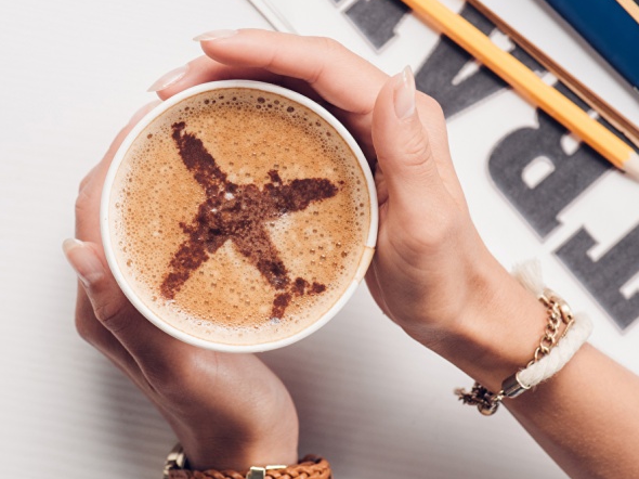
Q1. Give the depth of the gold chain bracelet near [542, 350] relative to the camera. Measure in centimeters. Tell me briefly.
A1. 36.7 cm or so.

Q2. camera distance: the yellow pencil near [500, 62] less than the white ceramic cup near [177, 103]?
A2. no

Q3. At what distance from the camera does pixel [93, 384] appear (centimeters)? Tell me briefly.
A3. Around 41.9 cm.

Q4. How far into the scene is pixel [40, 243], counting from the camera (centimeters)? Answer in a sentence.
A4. It's roughly 41.7 cm from the lens.

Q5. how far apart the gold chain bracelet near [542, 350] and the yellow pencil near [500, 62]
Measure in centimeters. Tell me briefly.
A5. Best guess: 11.1 cm.

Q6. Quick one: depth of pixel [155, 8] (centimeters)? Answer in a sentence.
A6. That's 41.4 cm.

